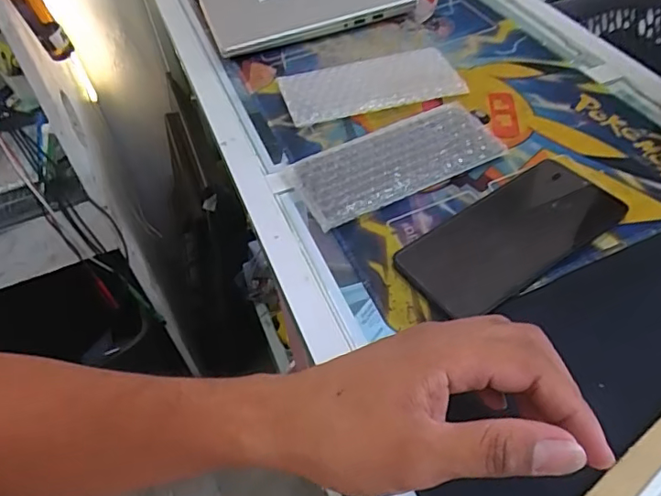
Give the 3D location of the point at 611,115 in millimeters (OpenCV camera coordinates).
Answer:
(244, -115, 473)

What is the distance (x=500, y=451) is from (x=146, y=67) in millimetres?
1260

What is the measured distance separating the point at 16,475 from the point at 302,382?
0.16m

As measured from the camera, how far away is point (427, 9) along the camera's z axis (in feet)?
2.03

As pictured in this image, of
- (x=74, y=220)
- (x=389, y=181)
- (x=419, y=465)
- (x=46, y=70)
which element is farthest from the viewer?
(x=74, y=220)

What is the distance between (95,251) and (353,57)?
2.070ft

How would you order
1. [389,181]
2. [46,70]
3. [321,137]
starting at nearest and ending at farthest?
[389,181] → [321,137] → [46,70]

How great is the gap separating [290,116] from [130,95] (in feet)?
3.31

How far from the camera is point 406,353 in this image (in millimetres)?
252

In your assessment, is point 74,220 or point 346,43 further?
point 74,220

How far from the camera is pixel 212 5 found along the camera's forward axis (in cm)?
71.7

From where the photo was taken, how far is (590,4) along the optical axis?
1.13 metres

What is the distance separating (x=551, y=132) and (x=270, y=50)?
1.007 ft

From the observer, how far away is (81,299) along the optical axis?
1.02 meters

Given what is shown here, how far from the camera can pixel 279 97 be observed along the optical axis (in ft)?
1.75

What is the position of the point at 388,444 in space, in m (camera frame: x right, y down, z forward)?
(0.024, 0.081, 0.225)

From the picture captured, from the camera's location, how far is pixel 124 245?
985mm

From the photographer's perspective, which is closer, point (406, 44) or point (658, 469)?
point (658, 469)

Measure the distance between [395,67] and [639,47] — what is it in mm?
797

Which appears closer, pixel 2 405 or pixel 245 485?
pixel 2 405

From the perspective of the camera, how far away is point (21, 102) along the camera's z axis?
1105 millimetres

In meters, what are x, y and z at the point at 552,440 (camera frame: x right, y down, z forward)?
(0.090, 0.078, 0.221)

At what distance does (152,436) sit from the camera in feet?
0.90
